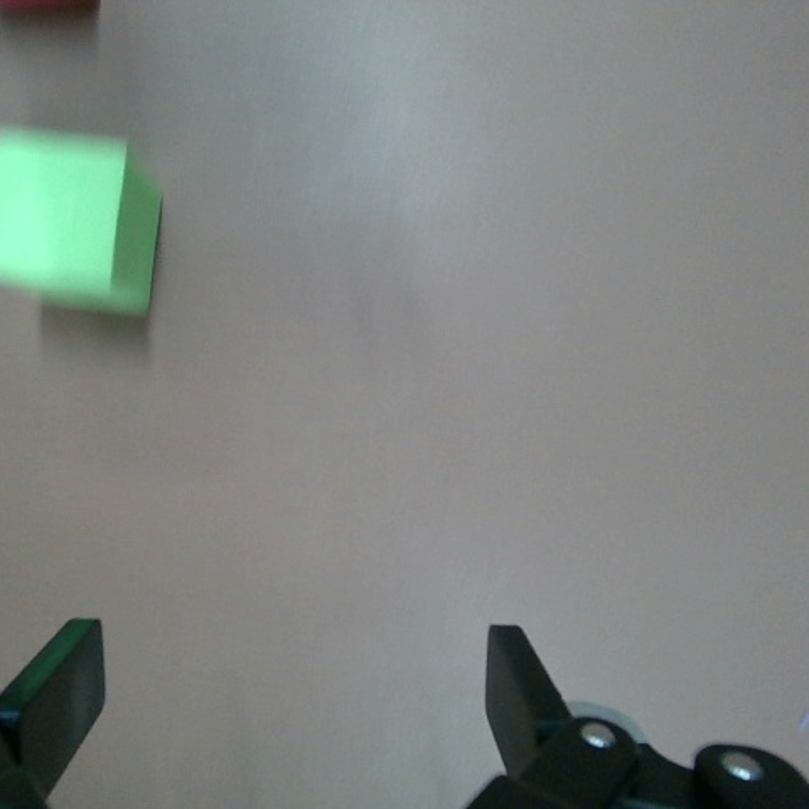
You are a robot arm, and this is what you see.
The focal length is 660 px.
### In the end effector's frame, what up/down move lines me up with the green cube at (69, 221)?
0.13 meters up.

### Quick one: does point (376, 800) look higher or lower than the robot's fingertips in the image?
Lower.

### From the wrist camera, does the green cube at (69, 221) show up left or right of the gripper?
Left.

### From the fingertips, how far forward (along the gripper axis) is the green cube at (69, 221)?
Roughly 0.13 meters.

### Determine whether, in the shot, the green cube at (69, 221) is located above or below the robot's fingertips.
Above.

